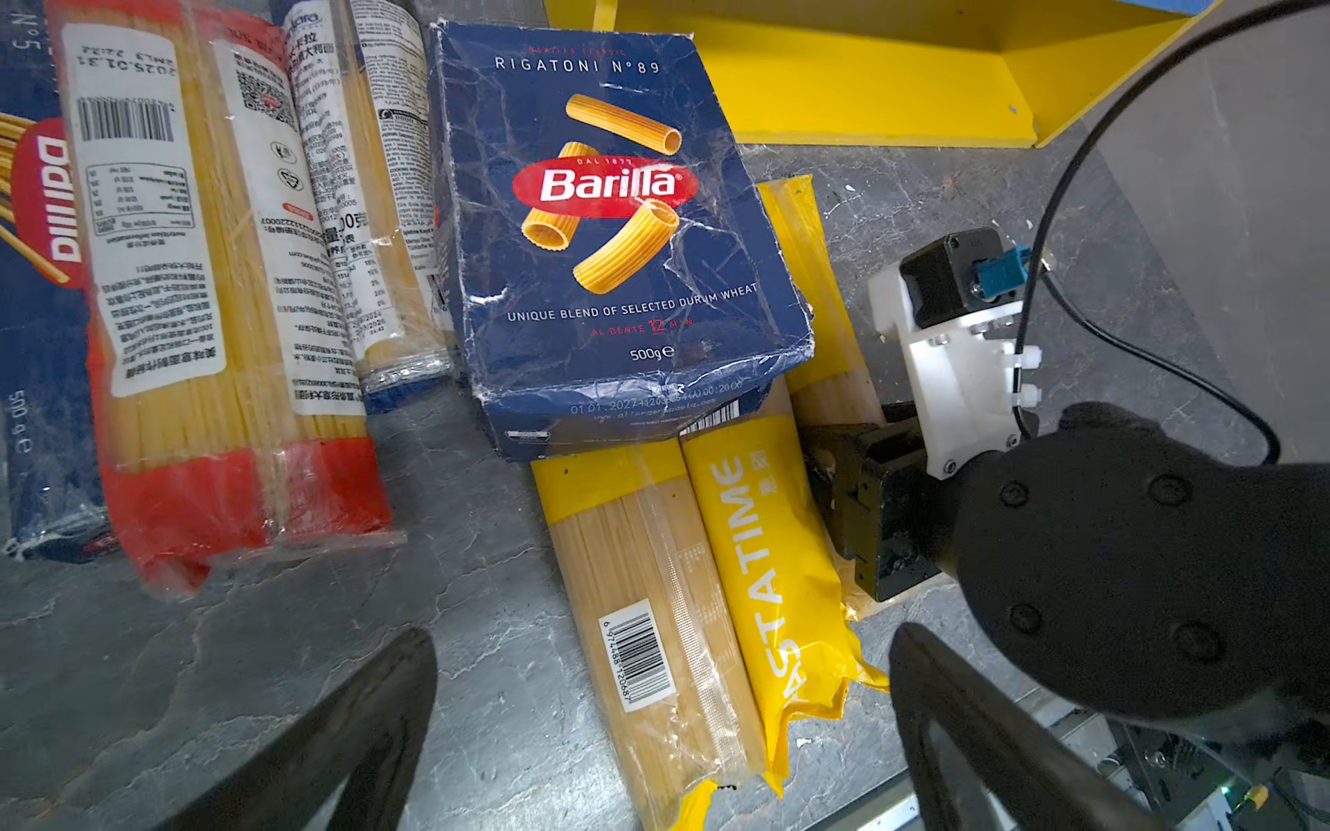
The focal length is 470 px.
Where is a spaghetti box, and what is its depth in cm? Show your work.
Location: (634, 309)
Edge pixels: (453, 245), (759, 197)
Span in the image = sqrt((759 - 453)**2 + (245 - 197)**2) = 310 px
Physical span ~ 14.1 cm
Depth = focal length * physical span / span in the image = 470 * 14.1 / 310 = 21.4 cm
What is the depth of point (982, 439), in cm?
19.4
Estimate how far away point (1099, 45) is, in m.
0.440
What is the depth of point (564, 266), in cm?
20.0
